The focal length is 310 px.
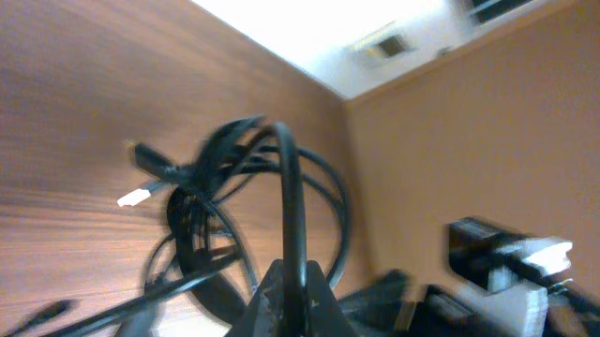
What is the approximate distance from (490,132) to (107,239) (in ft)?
2.623

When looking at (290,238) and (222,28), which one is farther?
(222,28)

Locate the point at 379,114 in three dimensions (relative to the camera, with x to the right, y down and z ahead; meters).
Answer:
(0.238, -0.165, 0.922)

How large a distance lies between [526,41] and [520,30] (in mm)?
36

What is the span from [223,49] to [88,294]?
1.512 feet

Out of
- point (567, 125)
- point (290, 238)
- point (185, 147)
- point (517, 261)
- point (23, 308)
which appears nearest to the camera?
point (290, 238)

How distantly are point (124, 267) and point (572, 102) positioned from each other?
878 millimetres

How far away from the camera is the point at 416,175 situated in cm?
82.1

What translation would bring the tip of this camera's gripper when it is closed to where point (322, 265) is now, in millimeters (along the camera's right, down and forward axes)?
(46, 172, 554)

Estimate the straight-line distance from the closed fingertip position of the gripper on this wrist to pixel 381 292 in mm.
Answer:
172

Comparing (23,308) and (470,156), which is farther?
(470,156)

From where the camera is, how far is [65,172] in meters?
0.330

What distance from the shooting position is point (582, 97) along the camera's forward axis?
63.6 centimetres

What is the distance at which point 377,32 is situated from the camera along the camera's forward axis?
2.290 feet

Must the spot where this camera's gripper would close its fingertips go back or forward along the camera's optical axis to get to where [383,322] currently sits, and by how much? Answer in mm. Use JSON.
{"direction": "forward", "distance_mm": 151}

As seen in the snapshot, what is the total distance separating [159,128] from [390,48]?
0.591m

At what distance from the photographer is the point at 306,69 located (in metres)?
0.806

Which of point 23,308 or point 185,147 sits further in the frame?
point 185,147

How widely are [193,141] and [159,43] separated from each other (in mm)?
164

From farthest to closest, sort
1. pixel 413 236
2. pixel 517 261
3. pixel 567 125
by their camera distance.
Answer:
pixel 413 236 → pixel 567 125 → pixel 517 261

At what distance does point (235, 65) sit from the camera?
0.606 meters

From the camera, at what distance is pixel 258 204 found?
550 millimetres

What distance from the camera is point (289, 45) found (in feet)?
2.322

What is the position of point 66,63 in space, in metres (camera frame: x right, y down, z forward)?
(-0.280, -0.127, 0.360)

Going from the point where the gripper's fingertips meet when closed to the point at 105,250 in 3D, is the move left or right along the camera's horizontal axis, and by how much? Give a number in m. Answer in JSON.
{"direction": "left", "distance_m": 0.218}

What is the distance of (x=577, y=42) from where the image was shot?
660 mm

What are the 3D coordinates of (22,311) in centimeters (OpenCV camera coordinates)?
(-25.3, 13.0, 27.5)
